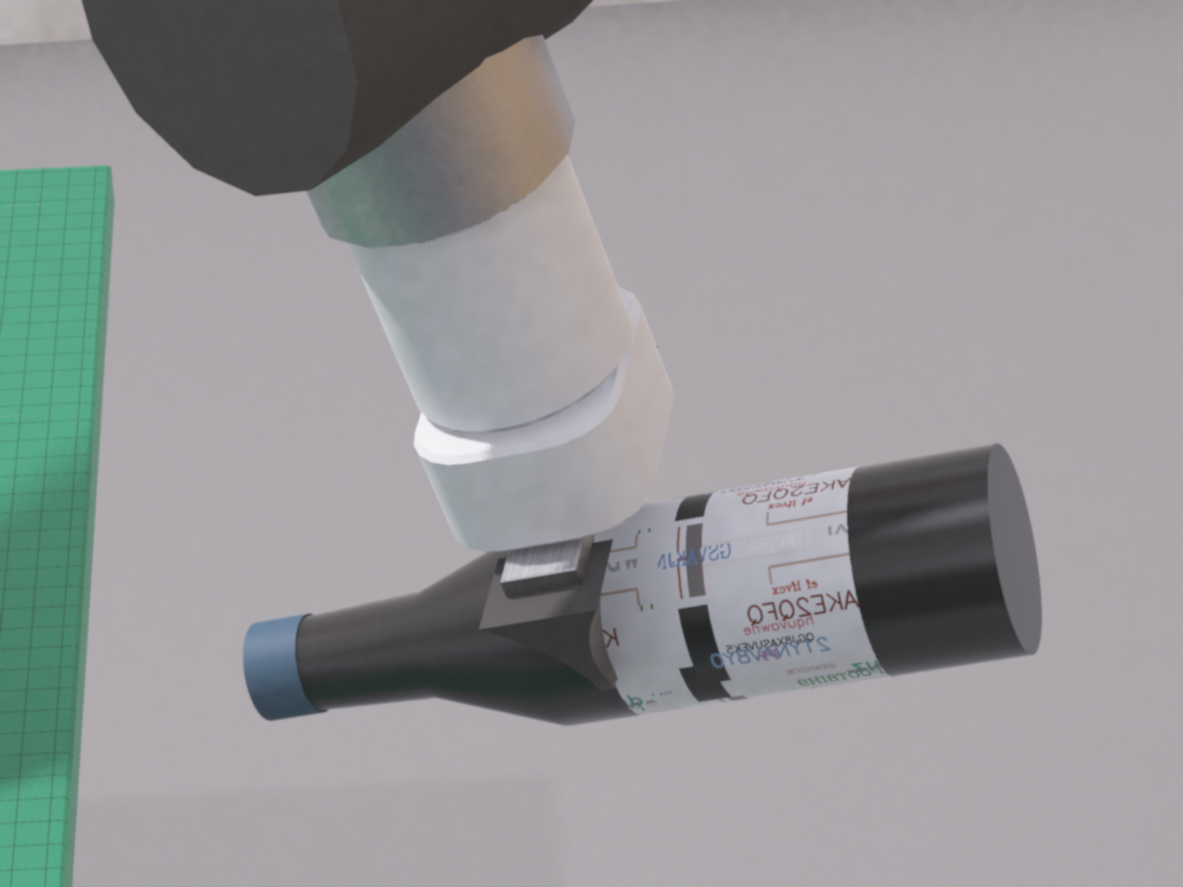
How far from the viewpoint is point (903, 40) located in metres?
3.566

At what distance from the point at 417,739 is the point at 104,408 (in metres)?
0.537

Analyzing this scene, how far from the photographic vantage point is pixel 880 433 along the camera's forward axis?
3021mm

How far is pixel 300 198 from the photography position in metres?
3.327

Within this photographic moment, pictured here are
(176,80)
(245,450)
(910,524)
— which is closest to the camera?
(176,80)

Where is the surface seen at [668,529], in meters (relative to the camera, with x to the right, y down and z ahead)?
(0.022, 0.024, 0.950)

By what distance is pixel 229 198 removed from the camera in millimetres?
3327

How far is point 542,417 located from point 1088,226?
96.23 inches

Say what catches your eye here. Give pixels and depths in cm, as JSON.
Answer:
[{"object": "bottle", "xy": [709, 603], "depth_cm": 93.7}]

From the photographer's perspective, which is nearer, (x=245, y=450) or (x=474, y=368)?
(x=474, y=368)

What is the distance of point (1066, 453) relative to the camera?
2996 mm

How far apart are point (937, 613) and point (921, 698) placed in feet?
6.012

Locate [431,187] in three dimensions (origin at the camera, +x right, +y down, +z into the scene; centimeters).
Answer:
(-4.1, -6.5, 85.5)

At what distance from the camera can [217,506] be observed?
2939 millimetres

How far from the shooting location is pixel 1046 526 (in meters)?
2.914

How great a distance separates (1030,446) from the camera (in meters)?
3.004

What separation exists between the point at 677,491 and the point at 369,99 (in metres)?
2.153

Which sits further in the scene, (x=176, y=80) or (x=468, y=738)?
(x=468, y=738)
